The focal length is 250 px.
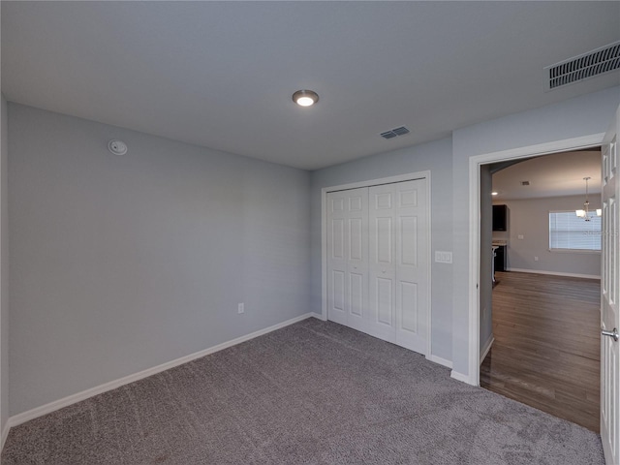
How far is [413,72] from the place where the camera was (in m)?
1.58

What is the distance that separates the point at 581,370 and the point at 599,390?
383 millimetres

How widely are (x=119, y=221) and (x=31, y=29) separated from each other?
151cm

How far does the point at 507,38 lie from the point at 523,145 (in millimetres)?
1123

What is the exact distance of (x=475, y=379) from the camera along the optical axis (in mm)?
2361

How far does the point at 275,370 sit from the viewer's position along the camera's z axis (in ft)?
8.64

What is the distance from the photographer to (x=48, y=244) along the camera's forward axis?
2.05 meters

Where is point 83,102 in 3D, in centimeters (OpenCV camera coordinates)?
(-172, -99, 193)

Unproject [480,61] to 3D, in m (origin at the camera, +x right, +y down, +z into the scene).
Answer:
(1.00, -1.00, 1.49)

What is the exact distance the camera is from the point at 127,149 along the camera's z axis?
2434 mm

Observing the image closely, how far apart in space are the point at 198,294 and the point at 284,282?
1.28 metres

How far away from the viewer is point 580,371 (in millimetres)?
2621

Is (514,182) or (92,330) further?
(514,182)

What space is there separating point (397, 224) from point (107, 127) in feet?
10.5

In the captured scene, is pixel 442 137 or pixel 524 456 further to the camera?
pixel 442 137

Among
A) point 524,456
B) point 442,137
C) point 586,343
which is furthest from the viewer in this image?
point 586,343

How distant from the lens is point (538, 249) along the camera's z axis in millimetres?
8141

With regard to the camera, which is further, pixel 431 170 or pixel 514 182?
pixel 514 182

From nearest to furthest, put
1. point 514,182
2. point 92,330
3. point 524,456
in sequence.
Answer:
point 524,456, point 92,330, point 514,182

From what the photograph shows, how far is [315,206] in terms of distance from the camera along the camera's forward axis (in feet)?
13.8

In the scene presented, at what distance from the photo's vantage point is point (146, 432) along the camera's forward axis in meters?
1.85

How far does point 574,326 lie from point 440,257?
2976 mm

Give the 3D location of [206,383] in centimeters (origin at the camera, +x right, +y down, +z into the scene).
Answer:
(-99, 144, 244)
